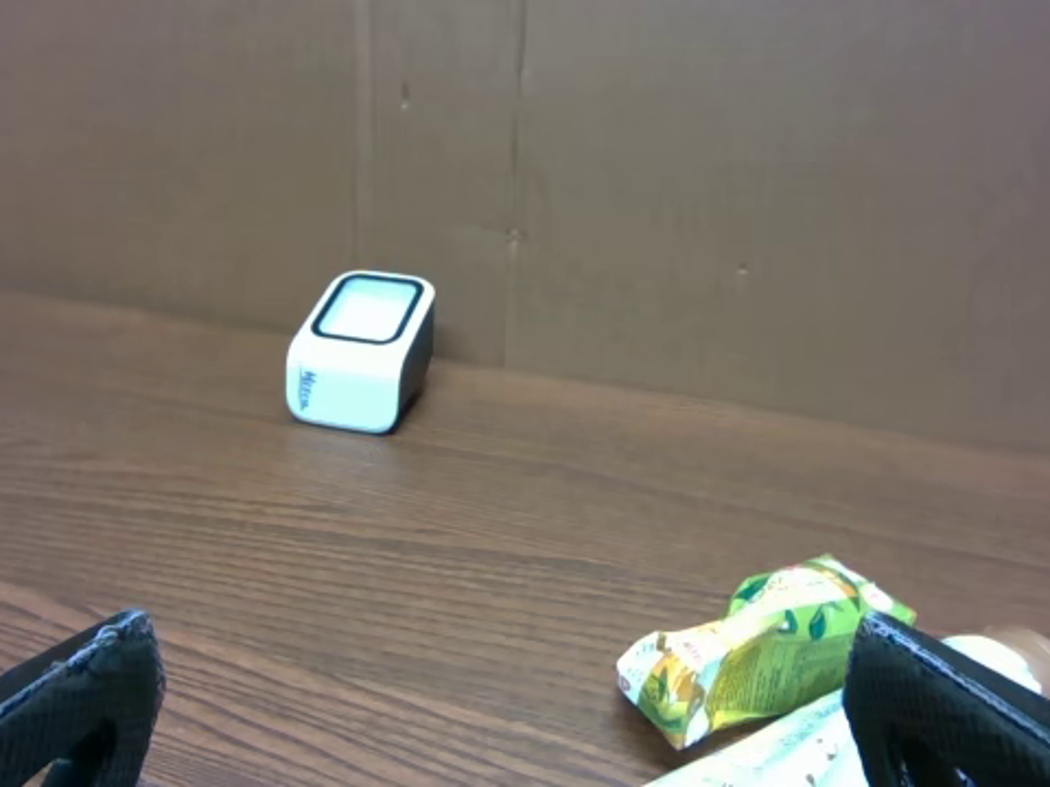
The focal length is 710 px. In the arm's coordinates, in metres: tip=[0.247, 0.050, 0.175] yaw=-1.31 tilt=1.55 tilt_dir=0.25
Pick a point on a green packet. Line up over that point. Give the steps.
Green packet: at (736, 670)
Going straight down, the gripper lands: below the picture
Error right in the picture ≈ 0.106 m
Error up in the picture ≈ 0.141 m
Picture right, in the arm's axes = (cos(yaw), sin(yaw)) = (cos(-1.31), sin(-1.31)) = (0.258, -0.966)
Picture up, in the arm's axes = (-sin(yaw), cos(yaw)) = (0.966, 0.258)
Move = error right × picture right + error up × picture up = 0.106 × (0.258, -0.966) + 0.141 × (0.966, 0.258) = (0.164, -0.066) m
New position = tip + move = (0.247, 0.050) + (0.164, -0.066) = (0.411, -0.016) m
Distance to move = √(0.164² + (-0.066)²) = 0.177 m
Already lined up (within 0.02 m)? 0.177 ≥ 0.02, so no
